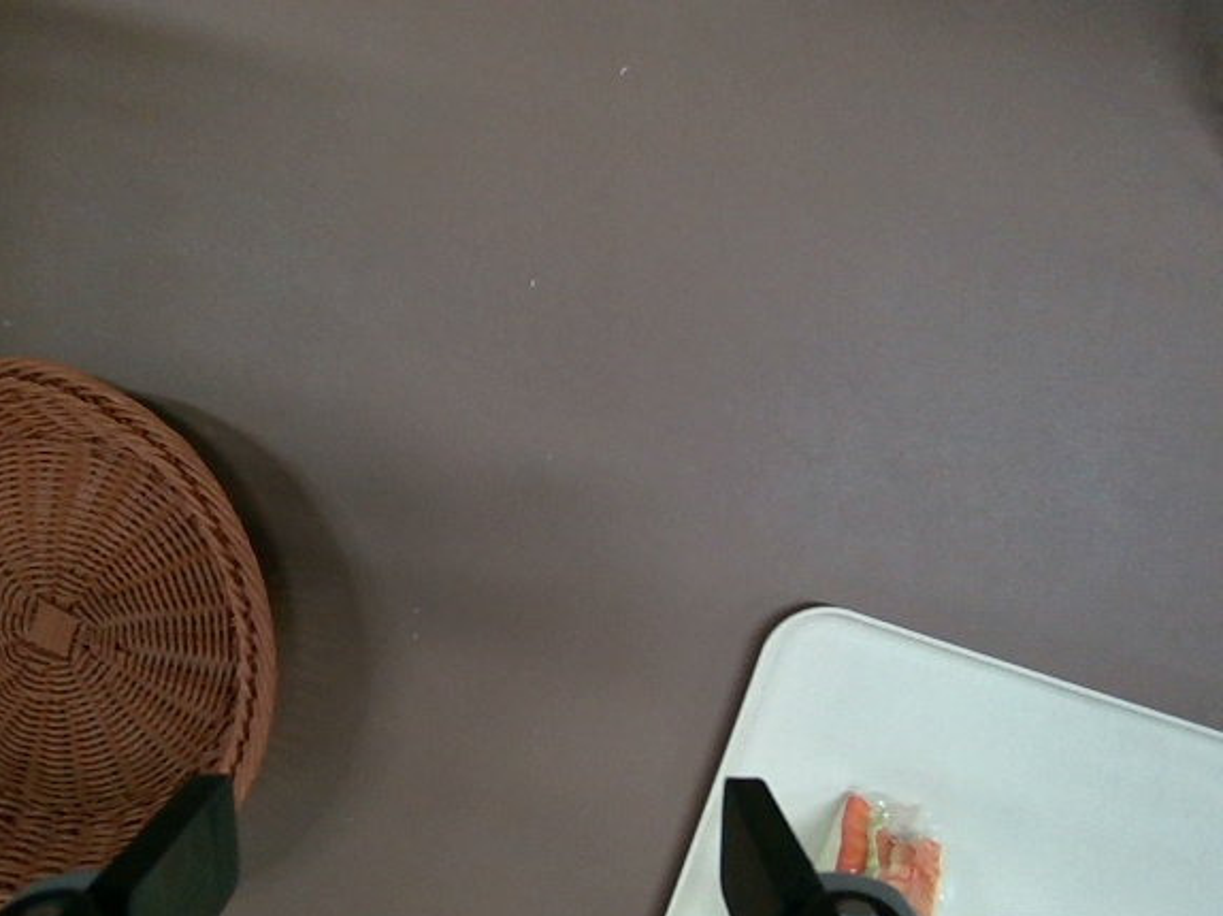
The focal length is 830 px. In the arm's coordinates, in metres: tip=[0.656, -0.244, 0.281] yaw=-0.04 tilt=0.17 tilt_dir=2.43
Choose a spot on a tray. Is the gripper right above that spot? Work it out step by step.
Tray: at (1055, 789)
Going straight down, the gripper lands at: (589, 588)
Error right in the image ≈ 0.232 m
Error up in the image ≈ -0.101 m
Image right, in the arm's axes = (cos(yaw), sin(yaw)) = (cos(-0.04), sin(-0.04)) = (0.999, -0.040)
Image up, in the arm's axes = (-sin(yaw), cos(yaw)) = (0.040, 0.999)
Move = error right × image right + error up × image up = 0.232 × (0.999, -0.040) + (-0.101) × (0.040, 0.999) = (0.228, -0.110) m
Target = tip + move = (0.656, -0.244) + (0.228, -0.110) = (0.884, -0.354) m
Distance to move = √(0.228² + (-0.110)²) = 0.253 m
Lined up (within 0.02 m)? 0.253 ≥ 0.02, so no
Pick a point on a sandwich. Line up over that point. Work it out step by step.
Sandwich: at (889, 851)
Going straight down, the gripper lands at: (589, 588)
Error right in the image ≈ 0.148 m
Error up in the image ≈ -0.127 m
Image right, in the arm's axes = (cos(yaw), sin(yaw)) = (cos(-0.04), sin(-0.04)) = (0.999, -0.040)
Image up, in the arm's axes = (-sin(yaw), cos(yaw)) = (0.040, 0.999)
Move = error right × image right + error up × image up = 0.148 × (0.999, -0.040) + (-0.127) × (0.040, 0.999) = (0.143, -0.133) m
Target = tip + move = (0.656, -0.244) + (0.143, -0.133) = (0.799, -0.377) m
Distance to move = √(0.143² + (-0.133)²) = 0.195 m
Lined up before the move (within 0.02 m)? 0.195 ≥ 0.02, so no
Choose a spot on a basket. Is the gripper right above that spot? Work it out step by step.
Basket: at (30, 620)
Going straight down, the gripper lands at: (589, 588)
Error right in the image ≈ -0.312 m
Error up in the image ≈ -0.017 m
Image right, in the arm's axes = (cos(yaw), sin(yaw)) = (cos(-0.04), sin(-0.04)) = (0.999, -0.040)
Image up, in the arm's axes = (-sin(yaw), cos(yaw)) = (0.040, 0.999)
Move = error right × image right + error up × image up = -0.312 × (0.999, -0.040) + (-0.017) × (0.040, 0.999) = (-0.312, -0.005) m
Target = tip + move = (0.656, -0.244) + (-0.312, -0.005) = (0.344, -0.249) m
Distance to move = √((-0.312)² + (-0.005)²) = 0.312 m
Lined up (within 0.02 m)? 0.312 ≥ 0.02, so no
